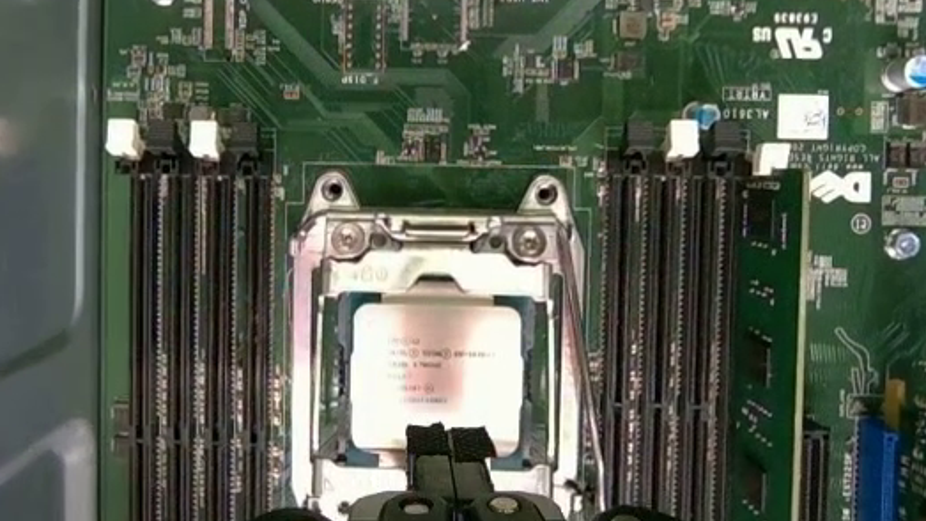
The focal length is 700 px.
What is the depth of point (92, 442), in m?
0.188
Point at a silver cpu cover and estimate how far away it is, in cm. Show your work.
Position in the image: (431, 314)
Edges: (293, 349), (585, 349)
Size in pixels = 585 - 293 = 292 px
Actual size ≈ 7.6 cm
Distance = focal length × actual size / size in pixels = 700 × 7.6 / 292 = 18.2 cm
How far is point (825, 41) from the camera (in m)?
0.180
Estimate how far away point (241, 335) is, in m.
0.186
